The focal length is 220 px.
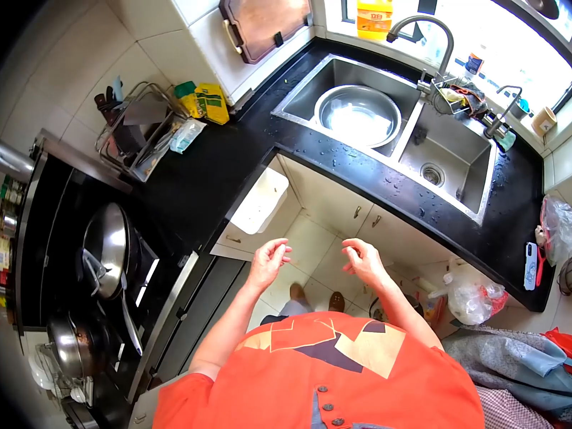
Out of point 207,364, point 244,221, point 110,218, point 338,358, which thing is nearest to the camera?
point 338,358

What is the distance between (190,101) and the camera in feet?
2.334

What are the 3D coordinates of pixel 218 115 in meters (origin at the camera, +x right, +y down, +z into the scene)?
(-0.244, -0.348, 0.699)

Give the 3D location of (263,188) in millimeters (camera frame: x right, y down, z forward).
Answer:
(-82, -92, 783)

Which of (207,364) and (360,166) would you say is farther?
(360,166)

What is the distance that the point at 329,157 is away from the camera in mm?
614

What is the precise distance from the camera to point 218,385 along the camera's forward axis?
0.204 m

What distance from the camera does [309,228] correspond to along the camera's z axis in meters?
1.302

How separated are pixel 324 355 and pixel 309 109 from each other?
2.667 feet

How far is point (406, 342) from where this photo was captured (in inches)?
9.04

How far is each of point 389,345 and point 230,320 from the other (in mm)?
297

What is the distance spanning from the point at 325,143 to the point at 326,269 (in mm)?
828

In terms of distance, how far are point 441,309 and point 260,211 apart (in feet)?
4.059

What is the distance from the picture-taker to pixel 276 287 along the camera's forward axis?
1343 mm

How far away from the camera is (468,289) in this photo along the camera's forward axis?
1.480ft

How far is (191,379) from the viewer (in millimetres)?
225

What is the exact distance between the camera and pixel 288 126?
26.72 inches

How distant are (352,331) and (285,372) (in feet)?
0.384

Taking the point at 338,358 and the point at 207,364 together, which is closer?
the point at 338,358

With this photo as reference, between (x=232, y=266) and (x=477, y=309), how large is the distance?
88.2cm

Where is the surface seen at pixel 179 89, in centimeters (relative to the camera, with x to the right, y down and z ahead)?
(-43.5, -50.0, 70.1)

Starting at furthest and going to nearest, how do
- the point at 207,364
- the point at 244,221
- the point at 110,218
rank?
the point at 244,221 > the point at 110,218 > the point at 207,364

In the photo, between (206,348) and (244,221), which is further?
(244,221)
